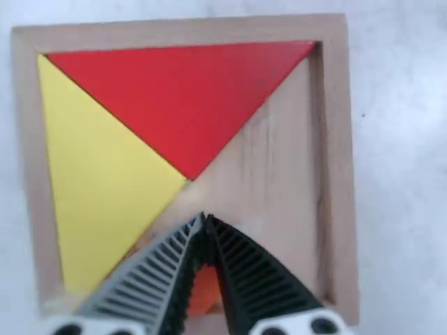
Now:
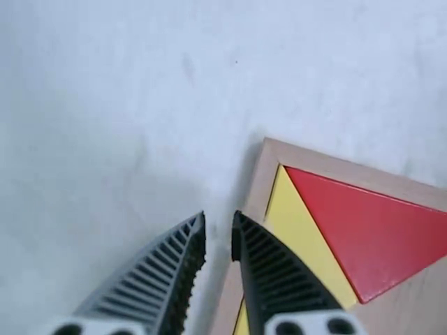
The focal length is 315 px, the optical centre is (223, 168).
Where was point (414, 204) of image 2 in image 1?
[223, 48]
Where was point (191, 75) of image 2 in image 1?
out of view
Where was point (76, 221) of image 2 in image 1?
out of view
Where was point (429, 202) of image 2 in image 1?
[241, 39]
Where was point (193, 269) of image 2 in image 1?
on the gripper
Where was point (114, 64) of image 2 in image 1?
out of view
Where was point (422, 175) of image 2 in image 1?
[233, 12]
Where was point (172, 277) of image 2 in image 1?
on the gripper
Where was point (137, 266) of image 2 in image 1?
on the gripper
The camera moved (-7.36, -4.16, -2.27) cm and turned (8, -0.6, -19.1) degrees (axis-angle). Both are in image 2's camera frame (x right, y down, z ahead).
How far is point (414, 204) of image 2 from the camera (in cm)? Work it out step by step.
In image 1: (223, 48)
Lens distortion: small
Corrected for the turn = (223, 48) rotated by (-8, 0.6, 19.1) degrees = (257, 102)
Disparity in x = 257 - 414 = -157 px
Pixels from centre = 257 - 223 = 34 px
Depth = (focal length * move right - pixels from centre * move ahead) / disparity = (315 * (-7.36) - 34 * (-2.27)) / (-157) = (-2318.4 - (-77.18)) / (-157) = -2241.22 / (-157) = 14.3 cm
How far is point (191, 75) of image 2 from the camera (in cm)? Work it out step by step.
In image 1: out of view, so can't triangulate
Estimated depth: about 15.0 cm
